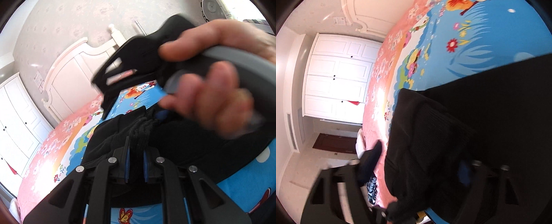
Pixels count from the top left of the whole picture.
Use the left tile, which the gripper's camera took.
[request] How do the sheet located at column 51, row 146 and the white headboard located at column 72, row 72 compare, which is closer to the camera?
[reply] sheet
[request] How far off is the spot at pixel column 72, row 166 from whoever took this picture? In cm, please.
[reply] 31.0
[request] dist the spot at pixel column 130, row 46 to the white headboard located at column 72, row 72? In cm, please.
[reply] 114.1
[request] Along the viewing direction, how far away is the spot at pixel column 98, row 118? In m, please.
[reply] 0.561
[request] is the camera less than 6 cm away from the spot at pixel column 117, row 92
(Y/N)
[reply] N
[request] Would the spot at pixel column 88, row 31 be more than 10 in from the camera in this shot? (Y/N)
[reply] Y
